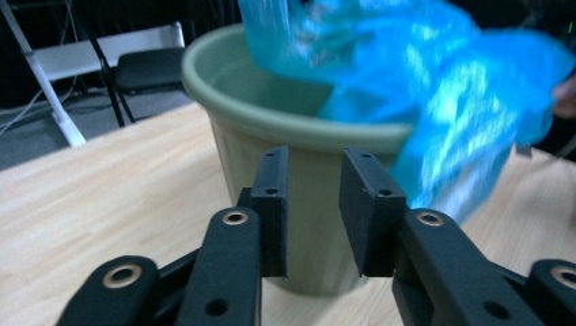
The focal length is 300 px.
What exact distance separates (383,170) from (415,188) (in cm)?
5.9

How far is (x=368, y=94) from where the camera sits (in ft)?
0.567

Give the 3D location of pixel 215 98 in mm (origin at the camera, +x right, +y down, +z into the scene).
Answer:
(-40, -36, 164)

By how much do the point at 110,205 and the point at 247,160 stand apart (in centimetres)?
26.3

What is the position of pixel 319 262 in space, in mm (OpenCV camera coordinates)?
(26, 79, 232)

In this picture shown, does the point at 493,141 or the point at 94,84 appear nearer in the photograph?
the point at 493,141

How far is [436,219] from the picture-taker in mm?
72

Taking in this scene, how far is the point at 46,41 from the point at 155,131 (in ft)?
5.539

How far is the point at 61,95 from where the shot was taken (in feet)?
5.746

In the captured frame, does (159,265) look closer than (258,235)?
No

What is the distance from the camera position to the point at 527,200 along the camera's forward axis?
38.4 centimetres

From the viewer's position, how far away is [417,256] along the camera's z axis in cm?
6.4

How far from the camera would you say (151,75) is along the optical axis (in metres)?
1.092

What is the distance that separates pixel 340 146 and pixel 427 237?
0.294 feet

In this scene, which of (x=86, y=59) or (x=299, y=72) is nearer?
(x=299, y=72)

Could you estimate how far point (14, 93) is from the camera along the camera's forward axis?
1.648m

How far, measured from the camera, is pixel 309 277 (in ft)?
0.818

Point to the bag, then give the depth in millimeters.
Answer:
(440, 87), 157 millimeters
